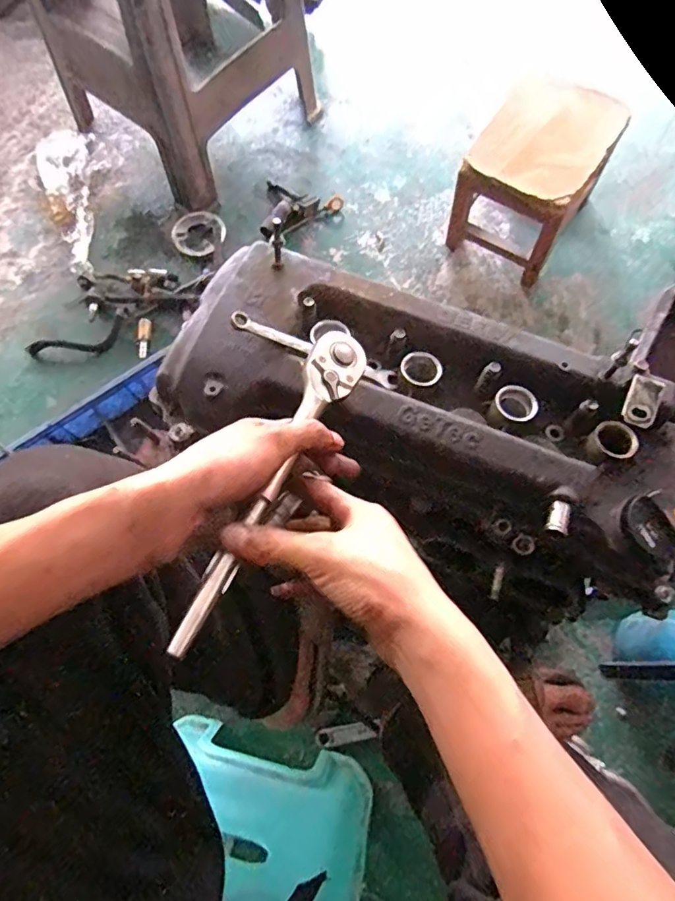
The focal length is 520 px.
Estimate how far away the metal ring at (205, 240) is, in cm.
123.3
